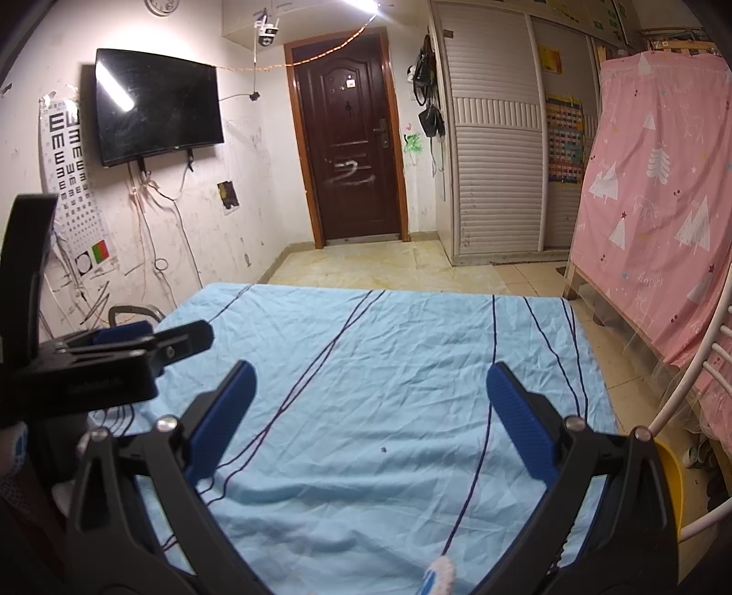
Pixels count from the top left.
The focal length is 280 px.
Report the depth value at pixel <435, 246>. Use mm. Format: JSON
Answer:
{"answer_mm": 2435}
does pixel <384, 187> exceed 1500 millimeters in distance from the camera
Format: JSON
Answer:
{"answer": true}
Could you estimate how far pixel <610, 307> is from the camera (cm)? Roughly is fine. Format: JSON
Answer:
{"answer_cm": 113}
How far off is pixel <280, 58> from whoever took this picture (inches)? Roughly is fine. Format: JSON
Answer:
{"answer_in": 71}
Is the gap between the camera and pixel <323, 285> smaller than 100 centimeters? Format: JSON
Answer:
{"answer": false}
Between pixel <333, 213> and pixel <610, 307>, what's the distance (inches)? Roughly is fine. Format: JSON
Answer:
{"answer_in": 93}
